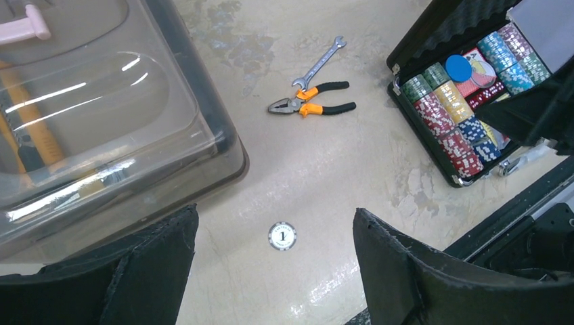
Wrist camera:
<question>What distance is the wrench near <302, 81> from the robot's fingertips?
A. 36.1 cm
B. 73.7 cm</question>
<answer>A</answer>
